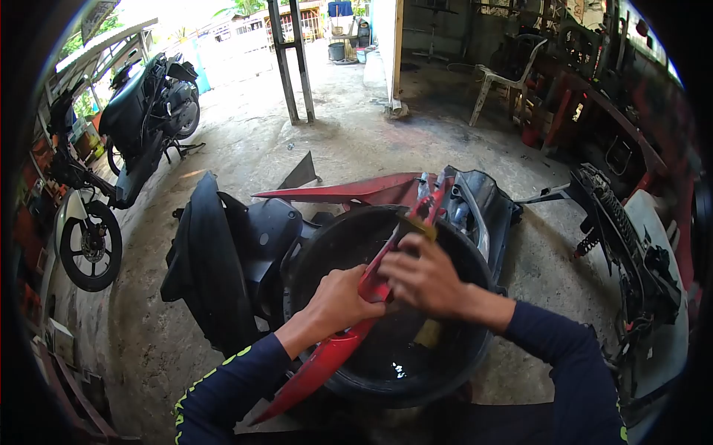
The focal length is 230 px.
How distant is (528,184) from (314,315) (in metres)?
1.318

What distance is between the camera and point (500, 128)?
137.0 cm

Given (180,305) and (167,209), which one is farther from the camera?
(167,209)

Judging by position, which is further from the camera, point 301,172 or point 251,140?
point 251,140

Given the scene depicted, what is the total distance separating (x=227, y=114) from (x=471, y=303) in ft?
7.750

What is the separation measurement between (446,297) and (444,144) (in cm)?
116.6

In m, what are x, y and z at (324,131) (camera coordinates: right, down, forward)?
(-0.210, -0.580, 1.248)

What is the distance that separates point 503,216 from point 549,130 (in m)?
1.088

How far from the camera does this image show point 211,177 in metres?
0.444

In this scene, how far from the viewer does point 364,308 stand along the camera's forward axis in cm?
30.9

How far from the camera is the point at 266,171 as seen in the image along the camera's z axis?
3.558 feet

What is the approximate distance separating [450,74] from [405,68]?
0.515 m

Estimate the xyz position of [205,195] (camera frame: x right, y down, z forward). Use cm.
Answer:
(-34.8, -7.7, 42.2)

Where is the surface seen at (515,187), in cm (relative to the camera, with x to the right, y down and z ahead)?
(82.4, -22.4, 99.9)

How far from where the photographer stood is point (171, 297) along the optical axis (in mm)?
382

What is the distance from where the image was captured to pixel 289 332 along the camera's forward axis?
266 mm

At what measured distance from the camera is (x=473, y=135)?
1.301 m

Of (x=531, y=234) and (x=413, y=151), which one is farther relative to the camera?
(x=413, y=151)

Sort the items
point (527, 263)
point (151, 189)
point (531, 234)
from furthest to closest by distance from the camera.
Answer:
point (151, 189) → point (531, 234) → point (527, 263)

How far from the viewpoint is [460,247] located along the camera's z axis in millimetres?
536

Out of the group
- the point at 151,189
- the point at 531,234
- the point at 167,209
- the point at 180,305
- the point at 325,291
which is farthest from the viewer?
the point at 151,189

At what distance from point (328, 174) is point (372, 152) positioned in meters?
0.292

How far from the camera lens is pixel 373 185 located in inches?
23.88
